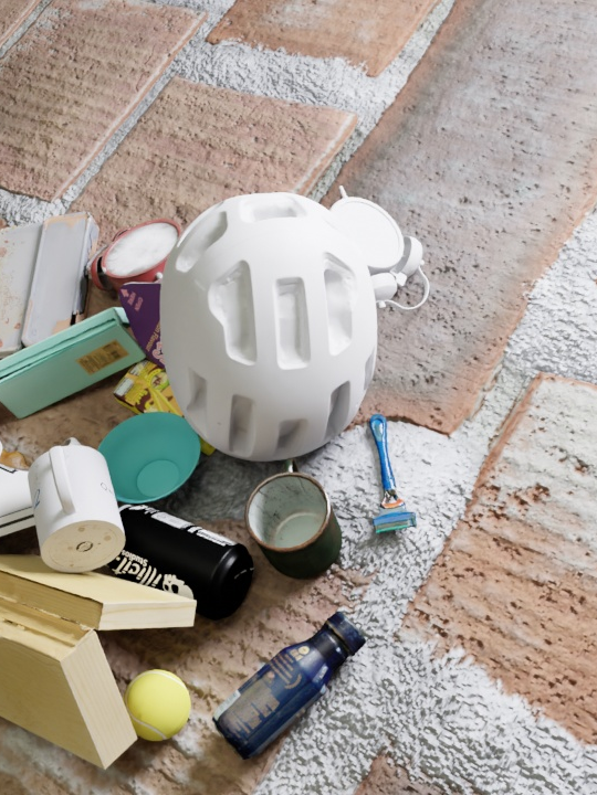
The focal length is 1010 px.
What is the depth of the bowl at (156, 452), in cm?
111.8
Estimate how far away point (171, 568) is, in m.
0.995
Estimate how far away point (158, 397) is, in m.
1.157
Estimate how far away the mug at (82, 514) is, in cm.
100.3
